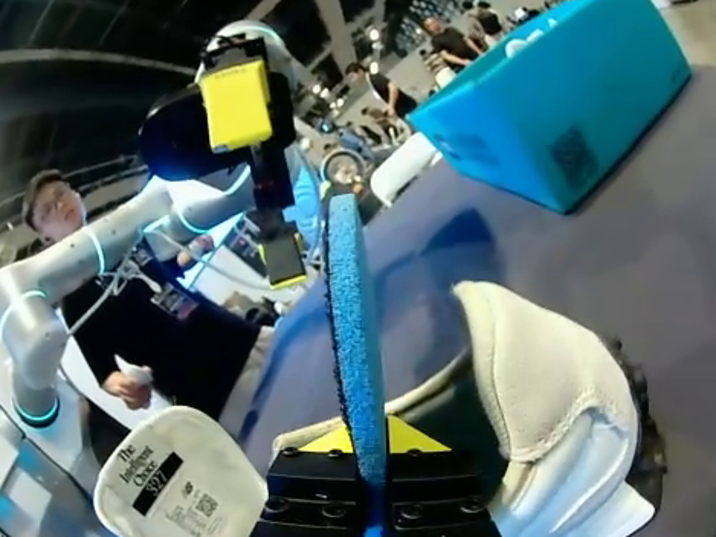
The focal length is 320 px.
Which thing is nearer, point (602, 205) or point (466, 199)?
point (602, 205)

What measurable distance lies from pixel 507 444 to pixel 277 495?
0.201 feet

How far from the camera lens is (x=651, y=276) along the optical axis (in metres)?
0.14

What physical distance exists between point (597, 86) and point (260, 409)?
0.70 m

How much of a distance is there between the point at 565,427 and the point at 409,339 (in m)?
0.26

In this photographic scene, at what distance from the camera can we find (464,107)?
25.7cm

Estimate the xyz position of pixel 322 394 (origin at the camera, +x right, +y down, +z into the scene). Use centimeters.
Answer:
(-4.7, 16.4, 39.6)

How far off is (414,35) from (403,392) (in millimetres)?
6821

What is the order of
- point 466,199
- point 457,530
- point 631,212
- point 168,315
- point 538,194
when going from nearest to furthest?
1. point 457,530
2. point 631,212
3. point 538,194
4. point 466,199
5. point 168,315

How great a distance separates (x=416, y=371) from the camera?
0.28m

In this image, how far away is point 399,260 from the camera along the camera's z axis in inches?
19.87

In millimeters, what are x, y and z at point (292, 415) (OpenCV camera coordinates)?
(-98, 211, 424)

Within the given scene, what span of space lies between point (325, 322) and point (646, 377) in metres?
0.53

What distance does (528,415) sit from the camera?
6.5 cm

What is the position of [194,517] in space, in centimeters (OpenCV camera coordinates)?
(-6.9, 9.8, 8.8)

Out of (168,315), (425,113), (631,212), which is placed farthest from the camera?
(168,315)

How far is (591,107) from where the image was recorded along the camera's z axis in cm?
20.1

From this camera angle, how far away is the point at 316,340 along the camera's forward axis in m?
0.56

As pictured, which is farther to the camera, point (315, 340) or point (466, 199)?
point (315, 340)

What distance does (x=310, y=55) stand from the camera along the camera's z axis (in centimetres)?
546.5

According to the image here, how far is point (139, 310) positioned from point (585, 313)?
3.234 feet

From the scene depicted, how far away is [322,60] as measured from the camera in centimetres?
549.0

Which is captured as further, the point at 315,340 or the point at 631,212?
the point at 315,340
